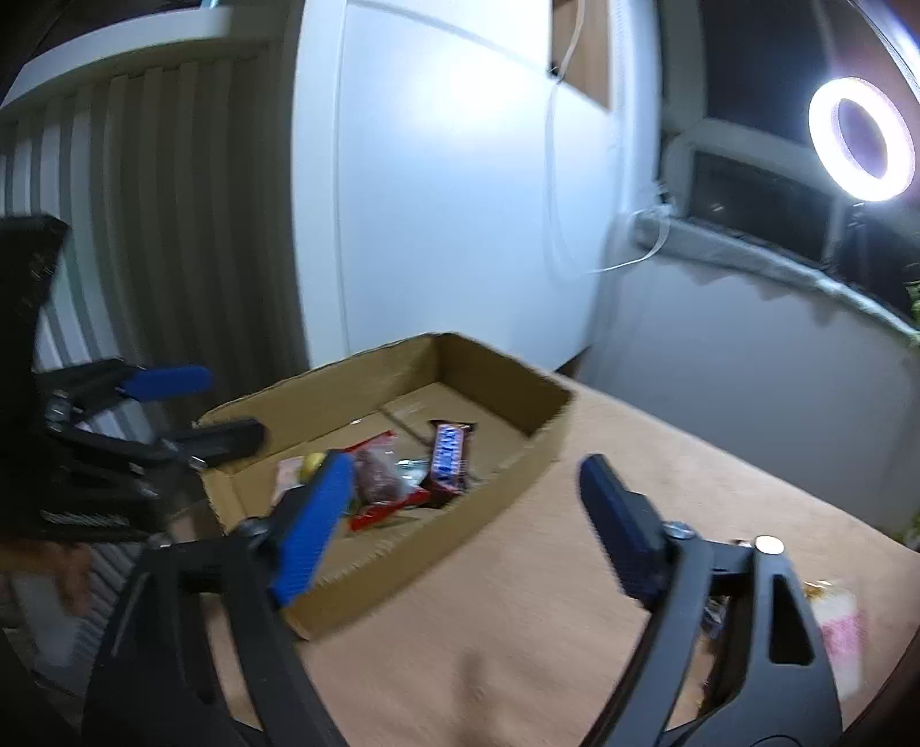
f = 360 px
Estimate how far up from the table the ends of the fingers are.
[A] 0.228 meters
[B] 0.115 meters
[B] 0.115 meters
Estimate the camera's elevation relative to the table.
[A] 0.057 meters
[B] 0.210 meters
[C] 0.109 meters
[B] 0.210 meters
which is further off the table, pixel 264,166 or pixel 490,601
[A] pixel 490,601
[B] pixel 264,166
[B] pixel 264,166
